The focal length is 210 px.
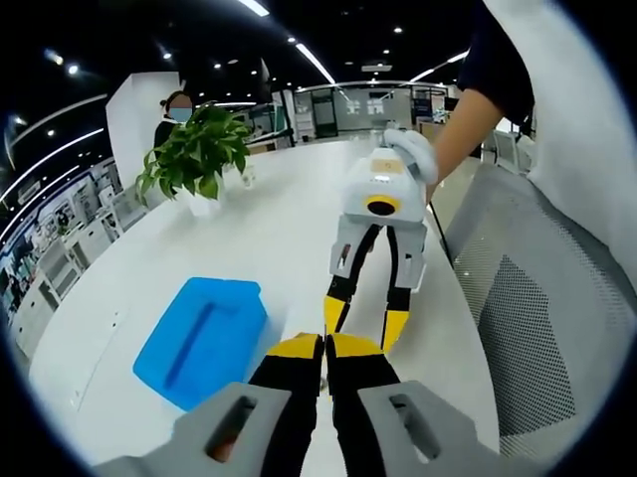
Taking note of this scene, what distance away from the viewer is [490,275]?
225mm

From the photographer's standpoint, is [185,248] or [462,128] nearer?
[462,128]

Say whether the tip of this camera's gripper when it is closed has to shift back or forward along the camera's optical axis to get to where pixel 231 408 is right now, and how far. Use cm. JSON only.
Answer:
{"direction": "back", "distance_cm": 7.3}

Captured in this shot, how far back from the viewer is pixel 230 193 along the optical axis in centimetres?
74.6

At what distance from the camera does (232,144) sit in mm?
496

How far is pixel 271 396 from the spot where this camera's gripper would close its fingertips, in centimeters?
6.8

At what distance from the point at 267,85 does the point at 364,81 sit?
4.584 meters

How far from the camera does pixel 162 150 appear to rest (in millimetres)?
454

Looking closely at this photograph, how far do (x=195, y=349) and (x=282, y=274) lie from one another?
0.175 meters

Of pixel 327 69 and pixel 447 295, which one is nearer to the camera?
pixel 447 295

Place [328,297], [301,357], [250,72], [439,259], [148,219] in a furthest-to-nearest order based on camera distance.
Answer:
1. [250,72]
2. [148,219]
3. [439,259]
4. [328,297]
5. [301,357]

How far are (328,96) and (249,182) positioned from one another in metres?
5.524

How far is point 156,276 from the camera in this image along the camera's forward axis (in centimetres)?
35.0

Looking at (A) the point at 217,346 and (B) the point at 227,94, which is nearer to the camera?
(A) the point at 217,346

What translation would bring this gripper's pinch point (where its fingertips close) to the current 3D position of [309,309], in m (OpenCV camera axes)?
(-0.021, 0.031, 0.141)

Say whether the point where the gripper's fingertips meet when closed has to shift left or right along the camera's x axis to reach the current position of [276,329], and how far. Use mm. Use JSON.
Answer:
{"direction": "left", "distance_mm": 60}

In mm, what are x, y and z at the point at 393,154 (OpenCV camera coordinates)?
(58, -69, 155)

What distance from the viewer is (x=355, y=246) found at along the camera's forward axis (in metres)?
0.205

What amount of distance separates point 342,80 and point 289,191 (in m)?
5.825

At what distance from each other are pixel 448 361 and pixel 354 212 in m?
0.183

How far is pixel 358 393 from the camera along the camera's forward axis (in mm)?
53

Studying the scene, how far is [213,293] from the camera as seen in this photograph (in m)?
0.258

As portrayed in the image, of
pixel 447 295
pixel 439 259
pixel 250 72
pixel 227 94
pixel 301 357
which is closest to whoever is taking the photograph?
pixel 301 357

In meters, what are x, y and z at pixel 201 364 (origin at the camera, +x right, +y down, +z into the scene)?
(-0.146, 0.151, 0.188)

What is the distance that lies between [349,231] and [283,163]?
3.210 feet

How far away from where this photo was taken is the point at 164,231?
22.00 inches

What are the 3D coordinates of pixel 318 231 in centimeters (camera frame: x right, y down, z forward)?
(-1.0, -1.6, 41.8)
